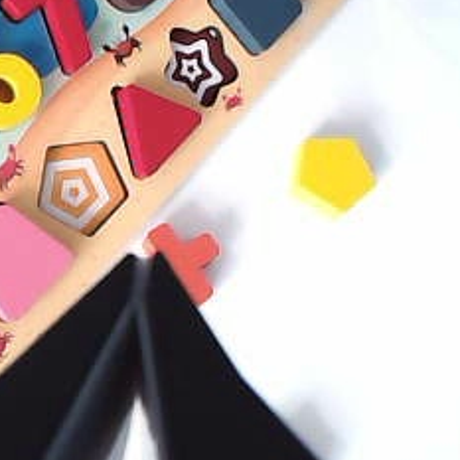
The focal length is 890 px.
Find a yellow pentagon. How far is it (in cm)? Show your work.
Location: (334, 172)
Opposite edges: (297, 176), (374, 176)
Apparent size = 374 - 297 = 77 px
Real size: about 3.3 cm
Distance = focal length * real size / apparent size = 890 * 3.3 / 77 = 38.1 cm
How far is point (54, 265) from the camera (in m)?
0.318
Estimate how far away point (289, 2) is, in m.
0.386
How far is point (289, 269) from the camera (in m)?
0.359
